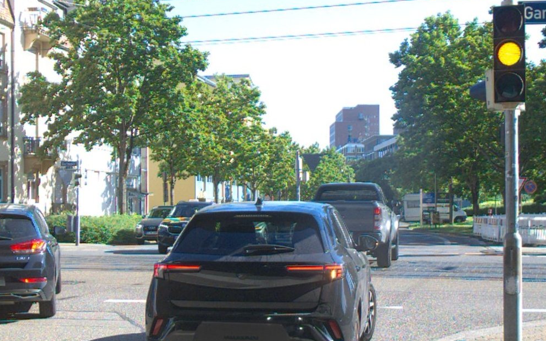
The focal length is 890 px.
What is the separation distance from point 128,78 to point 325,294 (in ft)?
120

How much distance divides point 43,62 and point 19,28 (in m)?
3.25

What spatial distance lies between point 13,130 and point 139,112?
329 inches

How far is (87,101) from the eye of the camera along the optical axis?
42473mm

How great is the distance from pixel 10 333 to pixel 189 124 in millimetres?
36365

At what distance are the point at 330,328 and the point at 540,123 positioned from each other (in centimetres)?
3992

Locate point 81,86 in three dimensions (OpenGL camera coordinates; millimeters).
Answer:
(-9239, 3868, -42768)

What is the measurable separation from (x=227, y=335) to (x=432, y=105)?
46654 mm

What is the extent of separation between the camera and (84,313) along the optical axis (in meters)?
12.1

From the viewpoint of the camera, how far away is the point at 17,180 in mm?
48964

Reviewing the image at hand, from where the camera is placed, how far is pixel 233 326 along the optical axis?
21.8ft

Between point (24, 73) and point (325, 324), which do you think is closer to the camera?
point (325, 324)

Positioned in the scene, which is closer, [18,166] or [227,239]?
[227,239]

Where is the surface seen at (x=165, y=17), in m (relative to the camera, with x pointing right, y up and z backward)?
(-5.66, 7.63, -46.63)

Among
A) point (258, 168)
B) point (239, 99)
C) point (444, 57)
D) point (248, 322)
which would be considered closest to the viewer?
point (248, 322)

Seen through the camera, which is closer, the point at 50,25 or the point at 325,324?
the point at 325,324

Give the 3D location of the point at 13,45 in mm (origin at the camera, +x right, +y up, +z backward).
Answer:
(-14365, 6573, -48960)

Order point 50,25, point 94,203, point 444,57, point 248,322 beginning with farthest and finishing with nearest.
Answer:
point 94,203
point 444,57
point 50,25
point 248,322

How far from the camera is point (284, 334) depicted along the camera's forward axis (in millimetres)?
6661

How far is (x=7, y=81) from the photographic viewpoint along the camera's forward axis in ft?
159

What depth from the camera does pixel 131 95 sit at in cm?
4280

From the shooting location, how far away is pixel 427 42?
2353 inches

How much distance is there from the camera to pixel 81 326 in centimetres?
1110
